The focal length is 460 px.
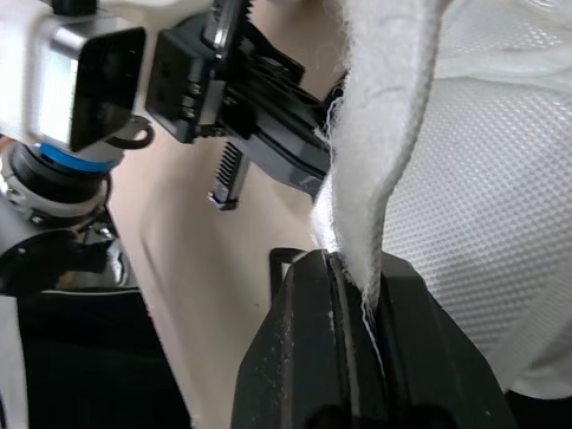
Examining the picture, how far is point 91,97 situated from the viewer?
0.155 metres

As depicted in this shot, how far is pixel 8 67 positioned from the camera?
144mm

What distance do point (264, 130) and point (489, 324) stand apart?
4.22 inches

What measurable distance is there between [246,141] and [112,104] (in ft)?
0.165

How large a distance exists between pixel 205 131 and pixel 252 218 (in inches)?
2.99

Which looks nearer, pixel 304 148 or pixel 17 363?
pixel 304 148

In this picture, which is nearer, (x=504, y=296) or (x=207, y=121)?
(x=504, y=296)

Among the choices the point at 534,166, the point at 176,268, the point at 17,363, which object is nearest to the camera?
the point at 534,166

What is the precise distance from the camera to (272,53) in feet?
0.663

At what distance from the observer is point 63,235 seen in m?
0.313

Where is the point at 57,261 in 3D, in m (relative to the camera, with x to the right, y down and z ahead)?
(-0.157, 0.033, 0.321)

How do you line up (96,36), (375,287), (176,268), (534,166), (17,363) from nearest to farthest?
(375,287) < (534,166) < (96,36) < (176,268) < (17,363)

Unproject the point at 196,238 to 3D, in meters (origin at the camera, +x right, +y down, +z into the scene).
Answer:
(-0.058, 0.016, 0.302)

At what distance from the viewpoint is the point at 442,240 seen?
0.355ft

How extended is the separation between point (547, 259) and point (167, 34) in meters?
0.153

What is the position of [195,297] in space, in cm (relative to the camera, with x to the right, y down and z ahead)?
(-5.7, 5.3, 29.3)

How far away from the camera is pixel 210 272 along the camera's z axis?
28.1 cm

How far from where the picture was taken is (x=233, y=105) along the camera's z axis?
18.2 centimetres

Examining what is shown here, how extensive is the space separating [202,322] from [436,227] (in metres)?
0.203

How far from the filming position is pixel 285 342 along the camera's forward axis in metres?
0.062

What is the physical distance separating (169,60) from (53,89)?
4.7cm

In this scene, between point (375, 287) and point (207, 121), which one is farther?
point (207, 121)

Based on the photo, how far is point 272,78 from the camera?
0.599 ft
